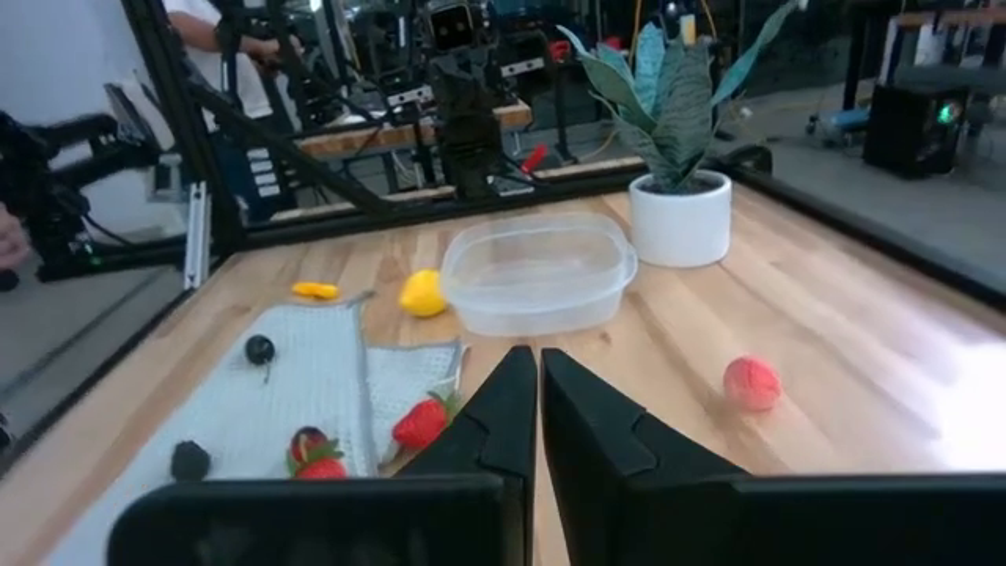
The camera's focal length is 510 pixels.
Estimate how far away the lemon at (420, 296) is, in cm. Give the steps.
True size ~ 4.0 cm
Edges: (414, 274), (426, 316)
Apparent size = sqrt((426 - 414)**2 + (316 - 274)**2) = 44 px
Depth = focal length * true size / apparent size = 510 * 4.0 / 44 = 46.4 cm
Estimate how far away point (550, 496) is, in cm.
27.7
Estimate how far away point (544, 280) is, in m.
0.506
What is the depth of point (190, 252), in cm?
65.6
